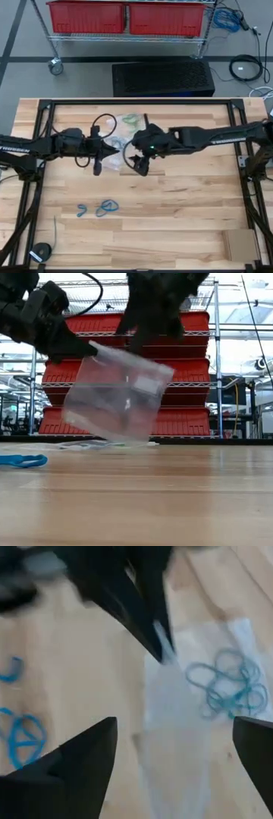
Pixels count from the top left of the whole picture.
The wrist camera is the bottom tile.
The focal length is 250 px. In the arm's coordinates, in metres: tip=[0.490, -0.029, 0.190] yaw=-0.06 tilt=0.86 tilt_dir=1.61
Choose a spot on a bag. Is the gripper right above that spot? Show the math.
Bag: pixel (168, 710)
Where the gripper would land: (181, 780)
Offset right in the picture ~ -0.011 m
Offset up in the picture ~ 0.083 m
Picture right, in the arm's axes = (cos(yaw), sin(yaw)) = (cos(-0.06), sin(-0.06)) = (0.998, -0.060)
Picture up, in the arm's axes = (-sin(yaw), cos(yaw)) = (0.060, 0.998)
Move = offset right * picture right + offset up * picture up = -0.011 * (0.998, -0.060) + 0.083 * (0.060, 0.998) = (-0.006, 0.083) m
Target = tip + move = (0.490, -0.029) + (-0.006, 0.083) = (0.484, 0.054) m
Distance to move = sqrt((-0.006)**2 + 0.083**2) = 0.083 m
Lined up (within 0.02 m)? 0.083 >= 0.02, so no
